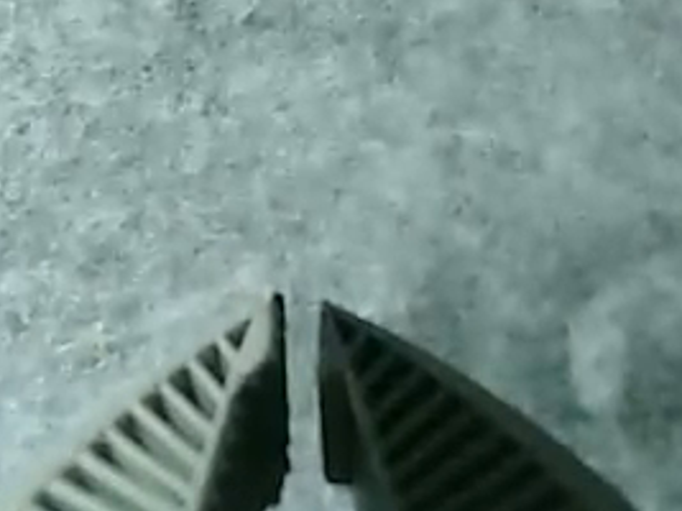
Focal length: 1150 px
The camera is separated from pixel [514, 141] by 15.1 cm.
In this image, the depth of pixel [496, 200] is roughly 15.1 cm.
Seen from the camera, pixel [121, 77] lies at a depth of 16.9 cm.
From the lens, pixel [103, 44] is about 17.1 cm away.
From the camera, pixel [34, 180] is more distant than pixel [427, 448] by 6.2 cm.
